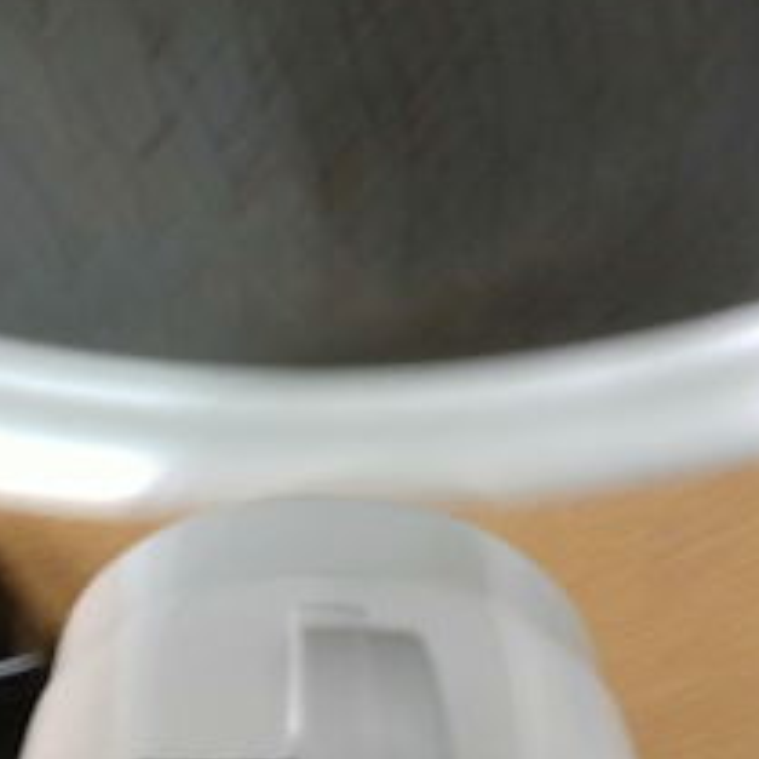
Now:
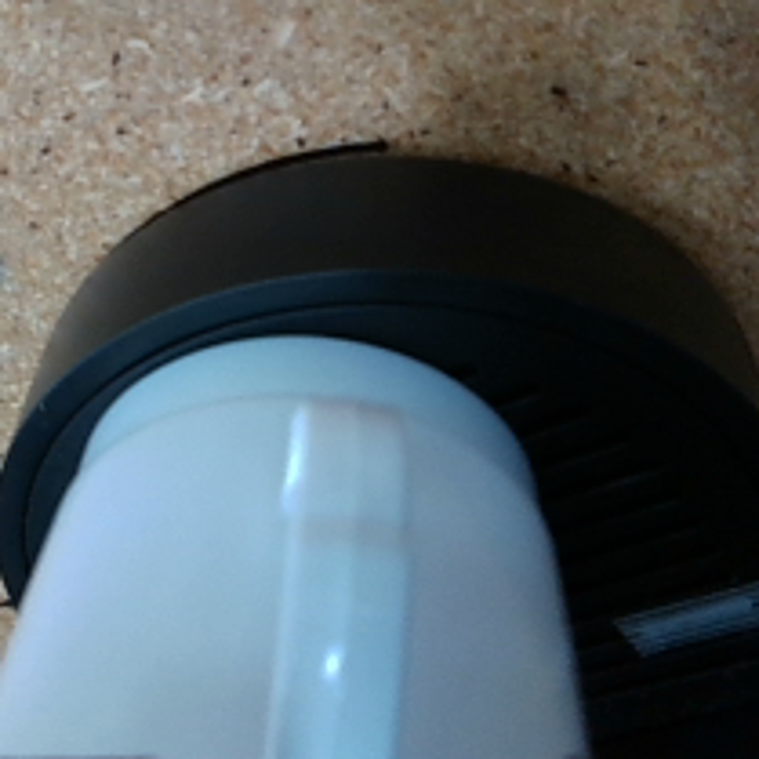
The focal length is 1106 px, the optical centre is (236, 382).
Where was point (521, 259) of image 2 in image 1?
out of view
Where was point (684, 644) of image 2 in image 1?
out of view
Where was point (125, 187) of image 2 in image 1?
out of view
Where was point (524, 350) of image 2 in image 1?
out of view
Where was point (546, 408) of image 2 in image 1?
out of view
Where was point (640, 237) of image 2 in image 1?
out of view
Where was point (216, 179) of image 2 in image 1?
out of view
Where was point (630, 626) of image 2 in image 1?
out of view
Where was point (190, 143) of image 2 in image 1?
out of view
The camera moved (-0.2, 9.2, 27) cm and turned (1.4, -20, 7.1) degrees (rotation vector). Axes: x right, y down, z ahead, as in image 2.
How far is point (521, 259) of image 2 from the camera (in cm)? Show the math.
In image 1: out of view, so can't triangulate
Depth by eye ~ 13.4 cm
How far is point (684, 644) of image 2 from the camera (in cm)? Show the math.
In image 1: out of view, so can't triangulate
Depth by eye ~ 16.8 cm
